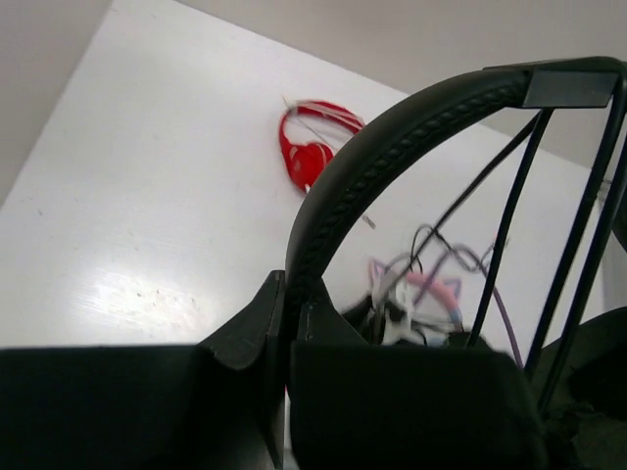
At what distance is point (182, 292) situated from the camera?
1.886 ft

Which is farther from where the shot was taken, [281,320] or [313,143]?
[313,143]

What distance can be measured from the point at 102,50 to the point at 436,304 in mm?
721

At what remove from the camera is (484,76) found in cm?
9.9

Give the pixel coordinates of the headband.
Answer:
(392, 147)

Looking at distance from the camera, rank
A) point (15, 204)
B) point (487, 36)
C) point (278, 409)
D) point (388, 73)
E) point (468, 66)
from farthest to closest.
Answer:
point (388, 73) > point (468, 66) > point (487, 36) > point (15, 204) > point (278, 409)

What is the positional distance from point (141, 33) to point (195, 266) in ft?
1.410

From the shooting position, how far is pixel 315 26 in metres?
0.699

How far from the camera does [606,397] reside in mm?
151

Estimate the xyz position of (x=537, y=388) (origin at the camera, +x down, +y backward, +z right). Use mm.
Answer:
(67, -171, 100)

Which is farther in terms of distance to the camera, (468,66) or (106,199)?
(468,66)

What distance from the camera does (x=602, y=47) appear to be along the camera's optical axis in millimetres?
613

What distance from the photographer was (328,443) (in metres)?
0.030

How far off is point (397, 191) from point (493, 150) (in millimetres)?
273

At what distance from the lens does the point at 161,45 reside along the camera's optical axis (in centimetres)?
67.5

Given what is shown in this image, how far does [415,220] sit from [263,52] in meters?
0.434

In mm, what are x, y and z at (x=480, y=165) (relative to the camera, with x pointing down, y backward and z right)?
(-154, -810, 353)

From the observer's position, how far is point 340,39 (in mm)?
714
